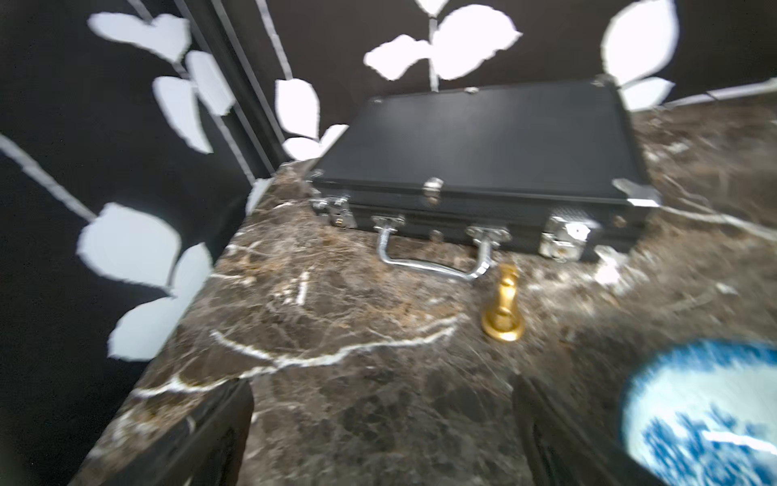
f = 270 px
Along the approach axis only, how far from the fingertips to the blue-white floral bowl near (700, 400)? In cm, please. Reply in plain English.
Only counting the approach direction, the blue-white floral bowl is forward of the fingertip plane by 2.3 centimetres.
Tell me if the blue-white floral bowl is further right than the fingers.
yep
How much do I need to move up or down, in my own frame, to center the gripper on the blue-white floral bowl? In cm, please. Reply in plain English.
Measured in the wrist cam image, the blue-white floral bowl's vertical distance from the end effector's aim line is 4.1 centimetres down.
